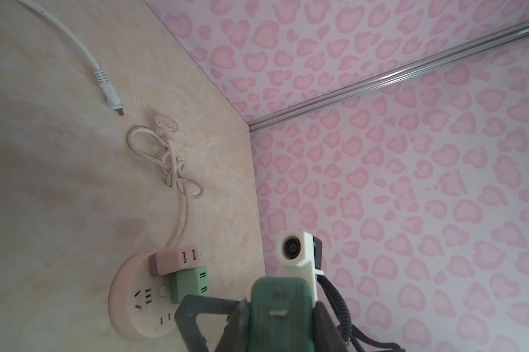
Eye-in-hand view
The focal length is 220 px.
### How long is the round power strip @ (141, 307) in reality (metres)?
It's 0.092 metres long.

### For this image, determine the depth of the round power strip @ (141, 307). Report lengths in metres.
The round power strip @ (141, 307) sits about 0.250 metres away.

